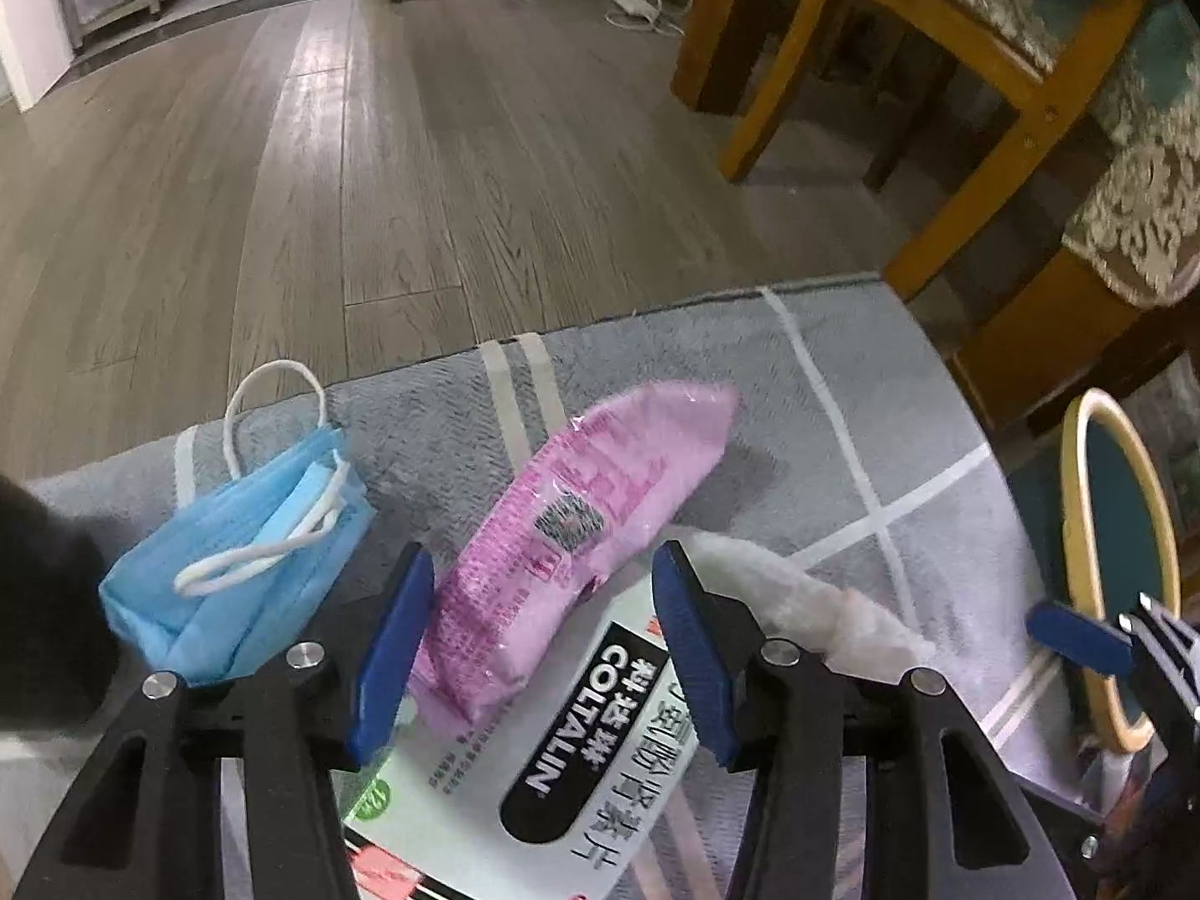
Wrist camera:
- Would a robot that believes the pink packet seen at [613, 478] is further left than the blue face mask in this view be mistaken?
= yes
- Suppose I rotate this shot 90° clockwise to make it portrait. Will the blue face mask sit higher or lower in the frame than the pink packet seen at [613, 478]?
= higher
